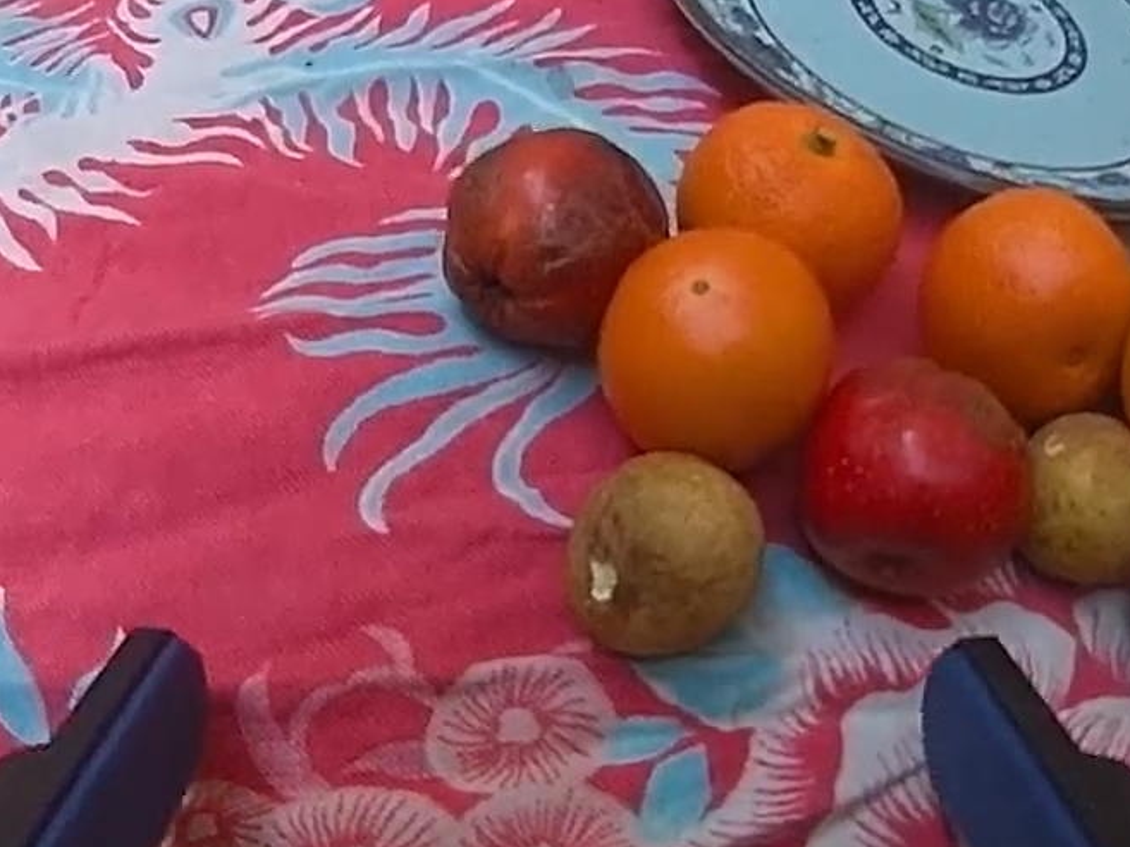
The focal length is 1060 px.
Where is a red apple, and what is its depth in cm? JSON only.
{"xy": [912, 455], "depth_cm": 12.1}
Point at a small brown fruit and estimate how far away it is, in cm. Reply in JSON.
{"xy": [664, 555], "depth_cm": 11.8}
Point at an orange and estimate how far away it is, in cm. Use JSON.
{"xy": [721, 322], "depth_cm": 12.5}
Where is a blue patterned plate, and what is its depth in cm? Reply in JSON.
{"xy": [1008, 26], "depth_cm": 21.3}
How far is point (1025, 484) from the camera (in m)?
0.123
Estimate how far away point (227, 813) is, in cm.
11.4
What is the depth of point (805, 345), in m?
0.126
